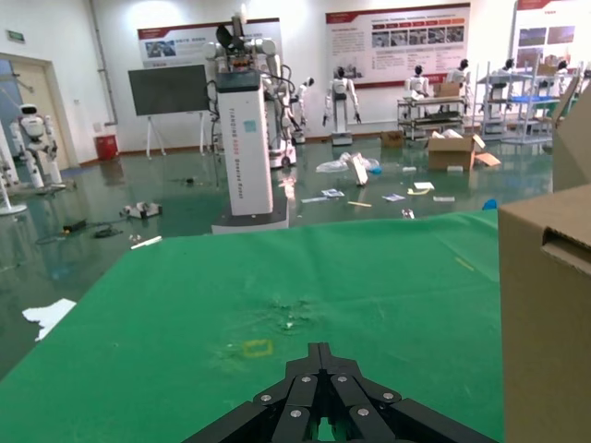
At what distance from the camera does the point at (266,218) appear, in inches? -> 102.1 in
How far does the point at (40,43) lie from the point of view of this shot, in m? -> 5.414 m
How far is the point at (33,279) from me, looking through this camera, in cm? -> 249.3 cm
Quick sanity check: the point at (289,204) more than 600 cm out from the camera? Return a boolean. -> False
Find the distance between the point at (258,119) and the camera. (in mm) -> 2417 mm
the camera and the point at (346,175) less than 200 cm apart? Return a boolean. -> False
